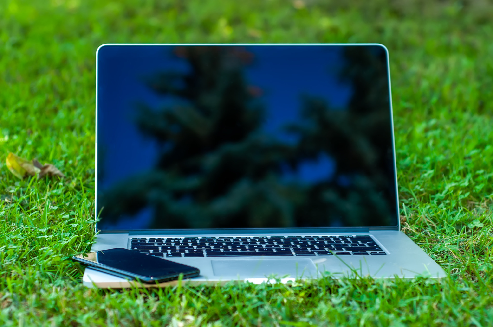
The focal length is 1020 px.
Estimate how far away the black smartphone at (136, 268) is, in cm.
107.6
